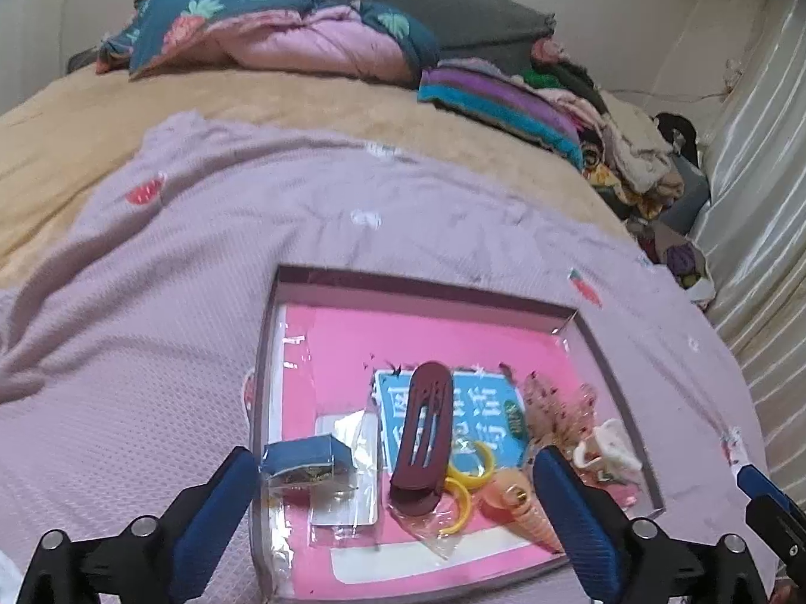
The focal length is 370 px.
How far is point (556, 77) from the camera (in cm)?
123.9
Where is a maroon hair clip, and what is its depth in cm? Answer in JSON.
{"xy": [417, 479], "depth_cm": 19.7}
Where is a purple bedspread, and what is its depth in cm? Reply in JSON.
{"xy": [93, 392], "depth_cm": 18.7}
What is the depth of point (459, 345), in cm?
31.3
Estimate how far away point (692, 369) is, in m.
0.437
